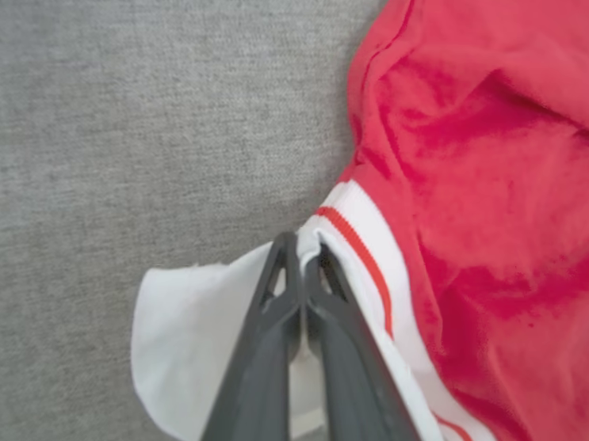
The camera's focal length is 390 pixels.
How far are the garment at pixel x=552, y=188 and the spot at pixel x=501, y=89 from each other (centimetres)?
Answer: 4.4 centimetres
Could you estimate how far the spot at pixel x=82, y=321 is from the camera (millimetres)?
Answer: 107 millimetres
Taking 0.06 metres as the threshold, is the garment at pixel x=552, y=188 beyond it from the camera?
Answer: Yes
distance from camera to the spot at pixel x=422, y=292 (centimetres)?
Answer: 12.4 centimetres
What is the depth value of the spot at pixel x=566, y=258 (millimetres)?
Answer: 147 millimetres
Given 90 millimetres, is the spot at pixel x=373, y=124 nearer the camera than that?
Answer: No
